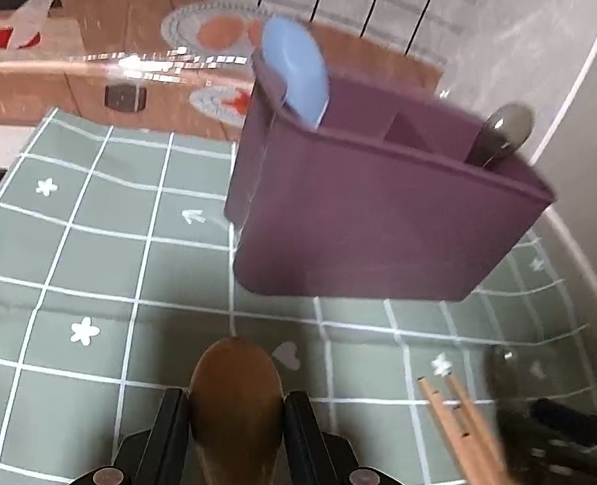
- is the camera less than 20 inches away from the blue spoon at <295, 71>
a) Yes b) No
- a
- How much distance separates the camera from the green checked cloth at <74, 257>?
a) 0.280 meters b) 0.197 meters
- b
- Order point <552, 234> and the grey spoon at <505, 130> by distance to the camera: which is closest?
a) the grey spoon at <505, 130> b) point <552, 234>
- a
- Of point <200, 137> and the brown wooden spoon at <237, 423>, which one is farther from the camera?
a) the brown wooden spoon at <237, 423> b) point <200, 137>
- b
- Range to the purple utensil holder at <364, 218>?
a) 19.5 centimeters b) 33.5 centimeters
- a
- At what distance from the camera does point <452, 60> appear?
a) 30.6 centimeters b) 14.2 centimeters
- a
